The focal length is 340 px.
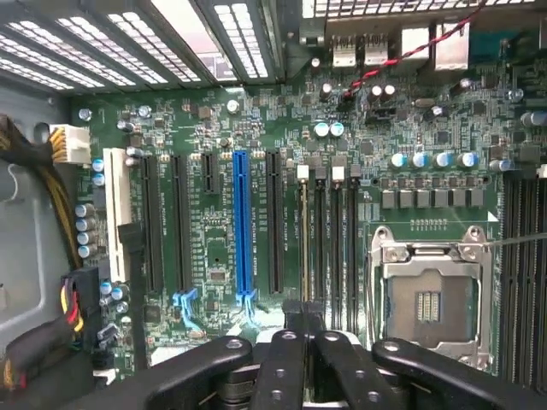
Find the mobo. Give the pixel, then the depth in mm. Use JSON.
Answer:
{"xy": [214, 255], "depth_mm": 225}

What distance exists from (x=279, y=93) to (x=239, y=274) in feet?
0.388

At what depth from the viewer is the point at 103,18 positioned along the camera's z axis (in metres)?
0.125

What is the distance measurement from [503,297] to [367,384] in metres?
0.175

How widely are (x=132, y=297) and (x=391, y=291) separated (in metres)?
0.168

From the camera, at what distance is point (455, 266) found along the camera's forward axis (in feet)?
0.673

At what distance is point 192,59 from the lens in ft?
0.560

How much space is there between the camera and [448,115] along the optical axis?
0.204 m

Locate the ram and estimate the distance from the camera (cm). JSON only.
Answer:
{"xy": [303, 239], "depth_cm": 21.7}

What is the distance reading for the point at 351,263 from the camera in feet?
0.706

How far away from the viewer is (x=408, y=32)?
177 mm

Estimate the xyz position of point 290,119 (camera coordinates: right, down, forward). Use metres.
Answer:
(0.011, -0.057, 0.214)

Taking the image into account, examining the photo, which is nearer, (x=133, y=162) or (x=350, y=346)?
(x=350, y=346)

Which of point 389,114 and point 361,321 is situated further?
point 361,321

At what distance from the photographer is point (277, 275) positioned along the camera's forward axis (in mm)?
217

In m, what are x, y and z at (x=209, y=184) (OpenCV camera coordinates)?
(-0.040, -0.016, 0.215)

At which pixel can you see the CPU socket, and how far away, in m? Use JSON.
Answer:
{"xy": [431, 299], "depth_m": 0.211}

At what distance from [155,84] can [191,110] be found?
26 mm

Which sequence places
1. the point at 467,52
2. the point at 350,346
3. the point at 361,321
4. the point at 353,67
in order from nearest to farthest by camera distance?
the point at 350,346, the point at 467,52, the point at 353,67, the point at 361,321

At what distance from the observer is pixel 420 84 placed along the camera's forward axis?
0.203 m
